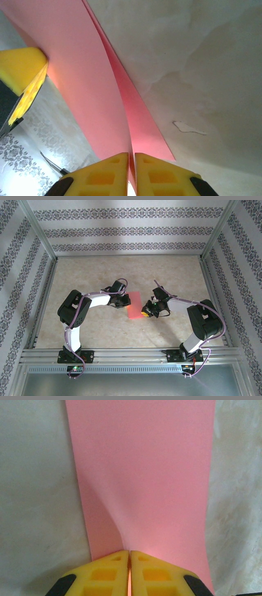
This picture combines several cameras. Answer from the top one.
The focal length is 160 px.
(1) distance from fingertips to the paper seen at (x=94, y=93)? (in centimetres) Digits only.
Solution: 5.4
